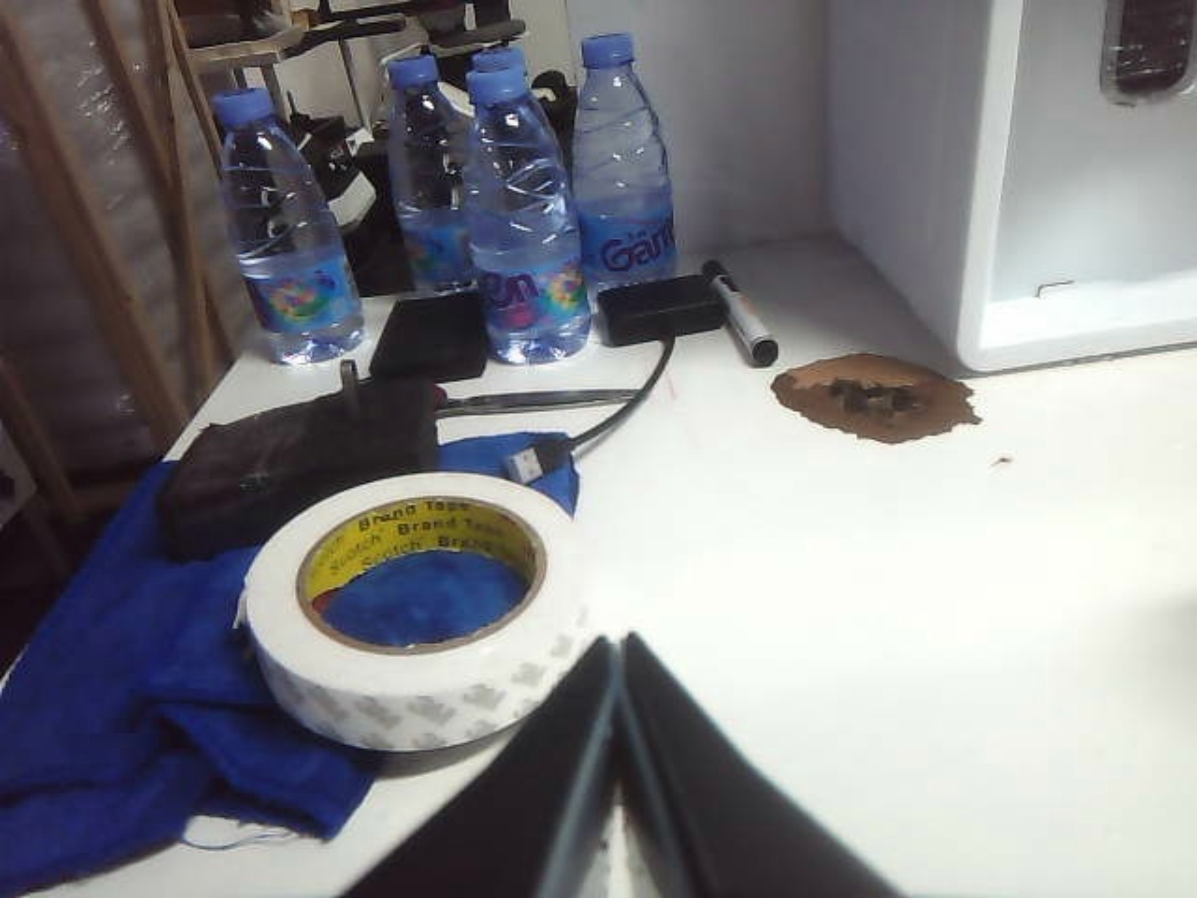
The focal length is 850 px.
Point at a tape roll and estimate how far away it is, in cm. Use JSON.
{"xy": [442, 693], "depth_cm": 26.4}
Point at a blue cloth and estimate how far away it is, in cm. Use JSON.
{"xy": [143, 724], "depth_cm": 29.0}
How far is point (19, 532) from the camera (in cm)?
168.6
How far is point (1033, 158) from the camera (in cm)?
40.7
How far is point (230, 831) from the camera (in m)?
0.28
